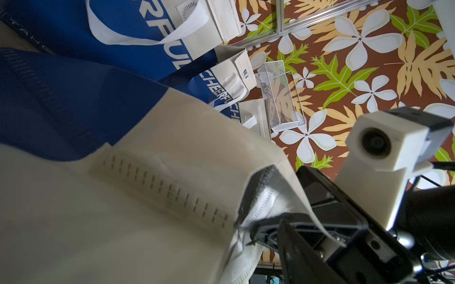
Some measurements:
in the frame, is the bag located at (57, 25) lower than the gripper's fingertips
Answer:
no
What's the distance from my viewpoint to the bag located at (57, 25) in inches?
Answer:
7.7
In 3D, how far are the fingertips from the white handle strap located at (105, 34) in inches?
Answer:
9.6
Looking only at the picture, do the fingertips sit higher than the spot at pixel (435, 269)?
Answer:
yes
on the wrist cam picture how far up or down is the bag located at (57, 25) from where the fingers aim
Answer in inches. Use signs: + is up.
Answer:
4.6
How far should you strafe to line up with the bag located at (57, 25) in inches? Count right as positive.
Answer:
-8.2
